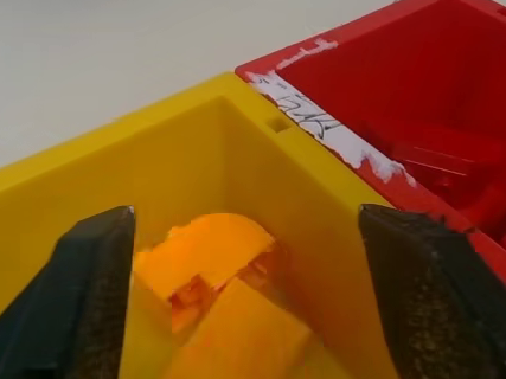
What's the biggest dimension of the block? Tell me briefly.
Looks like 4.5 centimetres.
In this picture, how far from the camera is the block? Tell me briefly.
About 17.1 centimetres from the camera.
